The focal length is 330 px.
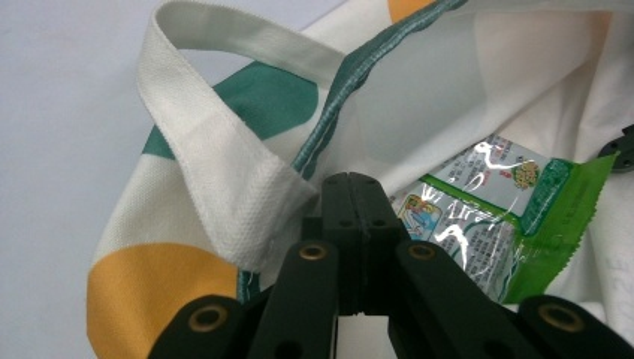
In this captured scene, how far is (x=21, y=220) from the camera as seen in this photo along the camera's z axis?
7.45 inches

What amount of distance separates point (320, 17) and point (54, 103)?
0.193 meters

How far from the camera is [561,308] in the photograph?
0.056 meters

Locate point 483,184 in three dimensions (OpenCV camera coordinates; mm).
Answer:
(90, 3, 175)

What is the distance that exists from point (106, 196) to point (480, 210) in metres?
0.216

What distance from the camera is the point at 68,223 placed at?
0.625 ft

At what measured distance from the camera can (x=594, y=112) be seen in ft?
0.656

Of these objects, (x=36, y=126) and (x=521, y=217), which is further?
(x=36, y=126)

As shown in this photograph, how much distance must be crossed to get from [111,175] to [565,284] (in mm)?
261

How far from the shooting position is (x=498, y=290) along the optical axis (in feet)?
0.528

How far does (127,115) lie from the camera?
21.3cm

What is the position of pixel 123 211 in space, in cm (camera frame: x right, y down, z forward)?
(-7.2, 1.2, 12.0)

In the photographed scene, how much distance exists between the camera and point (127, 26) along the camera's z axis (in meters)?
0.233

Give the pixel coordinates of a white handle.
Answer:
(217,150)

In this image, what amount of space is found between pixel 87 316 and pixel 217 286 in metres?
0.045

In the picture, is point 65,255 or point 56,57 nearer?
point 65,255

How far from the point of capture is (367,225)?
7.8 centimetres

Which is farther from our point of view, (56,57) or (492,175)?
(56,57)
